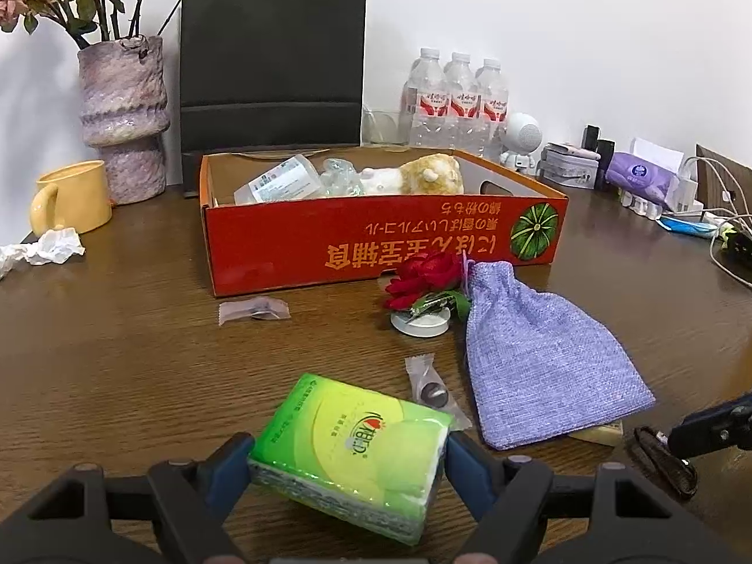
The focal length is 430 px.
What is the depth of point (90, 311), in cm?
29.7
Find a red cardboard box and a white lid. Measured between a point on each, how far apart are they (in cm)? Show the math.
Red cardboard box: pixel (508, 217), depth: about 35.4 cm
White lid: pixel (432, 324), depth: about 27.9 cm
Offset in the image plane: about 13.0 cm
Depth offset = 35.4 - 27.9 = 7.5 cm
Straight-line distance = sqrt(offset in the image plane^2 + depth offset^2) = sqrt(13.0^2 + 7.5^2) = 15.0 cm
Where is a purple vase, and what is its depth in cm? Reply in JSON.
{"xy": [124, 97], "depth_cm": 44.4}
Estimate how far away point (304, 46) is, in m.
0.489
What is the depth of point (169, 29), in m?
0.487
